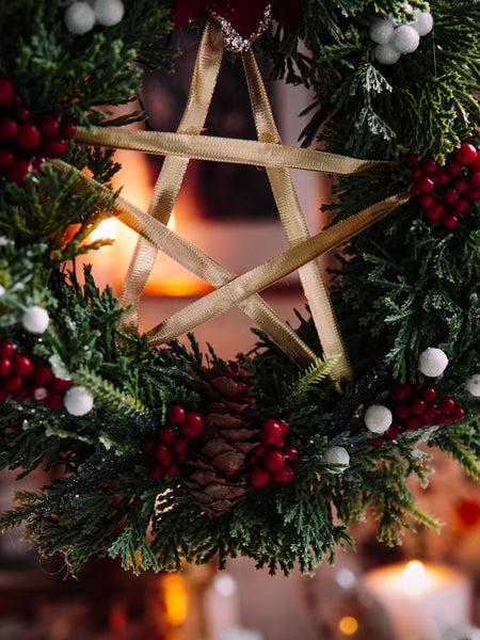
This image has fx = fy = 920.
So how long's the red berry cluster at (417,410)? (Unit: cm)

5.6 cm

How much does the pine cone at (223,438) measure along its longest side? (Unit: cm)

8.9 cm

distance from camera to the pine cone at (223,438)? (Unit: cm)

52.2 cm

